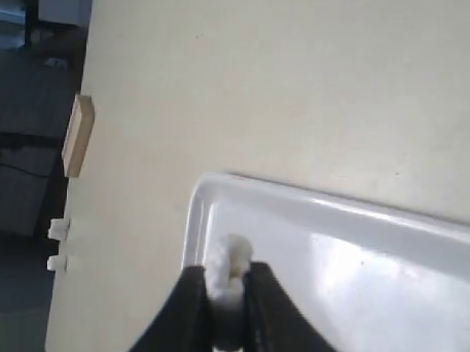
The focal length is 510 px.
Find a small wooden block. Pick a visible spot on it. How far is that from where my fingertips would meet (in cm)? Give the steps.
Where the fingertips would meet: at (228, 308), depth ~ 12.0 cm
Small wooden block: at (80, 126), depth ~ 70.7 cm
Forward = object depth - fingertip depth = 70.7 - 12.0 = 58.7 cm
Right of the fingertips ~ -19.8 cm
Down from the fingertips ~ -8.9 cm
Total distance = sqrt(forward**2 + right**2 + down**2) = sqrt(58.7**2 + (-19.8)**2 + (-8.9)**2) = 62.6 cm
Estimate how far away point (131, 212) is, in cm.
52.1
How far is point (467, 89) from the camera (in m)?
0.185
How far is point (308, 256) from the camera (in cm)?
25.2
